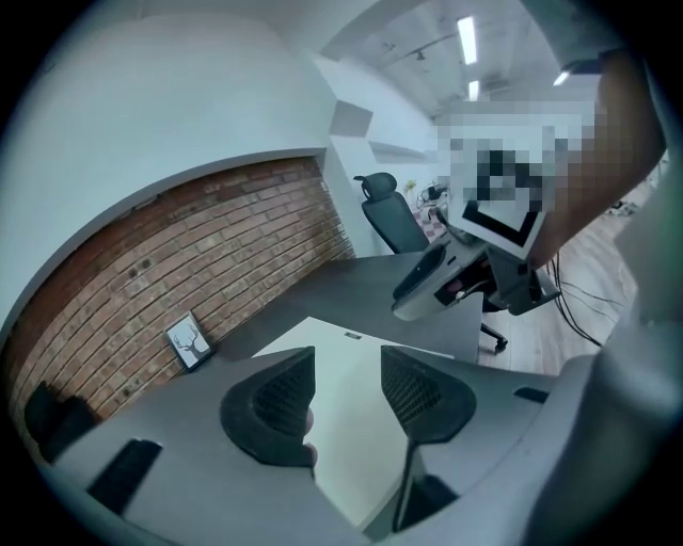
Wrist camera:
| d(the surface at (x=244, y=146), the surface at (x=342, y=228)) (cm) | 74.2 |
| the surface at (x=244, y=146) depth (cm) | 52.0 |
| more distant of the surface at (x=241, y=190) / the surface at (x=398, y=140) | surface at (x=398, y=140) |
| the surface at (x=397, y=217) distance from viewpoint (cm) | 86.7 |
